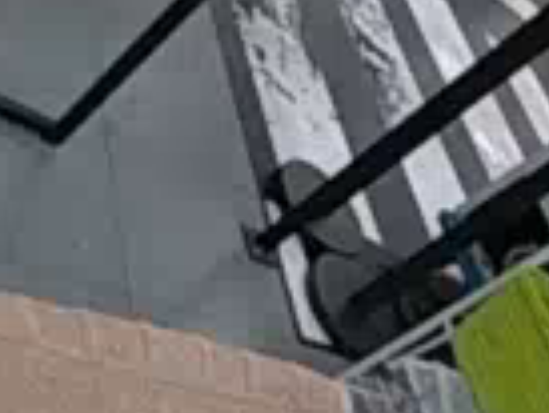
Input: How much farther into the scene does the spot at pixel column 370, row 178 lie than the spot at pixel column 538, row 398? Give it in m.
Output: The front-to-back separation from the spot at pixel column 538, row 398 back to the spot at pixel column 370, row 178 is 0.45 m.
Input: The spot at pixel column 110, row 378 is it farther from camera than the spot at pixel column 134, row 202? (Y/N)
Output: N
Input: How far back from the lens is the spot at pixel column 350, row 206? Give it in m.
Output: The spot at pixel column 350, row 206 is at a depth of 2.54 m.
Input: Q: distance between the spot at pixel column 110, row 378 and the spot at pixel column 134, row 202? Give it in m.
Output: distance from the spot at pixel column 110, row 378 to the spot at pixel column 134, row 202 is roughly 1.50 m
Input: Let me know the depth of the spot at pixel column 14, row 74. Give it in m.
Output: The range from the camera to the spot at pixel column 14, row 74 is 1.78 m.
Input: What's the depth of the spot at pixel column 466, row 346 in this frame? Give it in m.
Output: The spot at pixel column 466, row 346 sits 1.60 m from the camera.
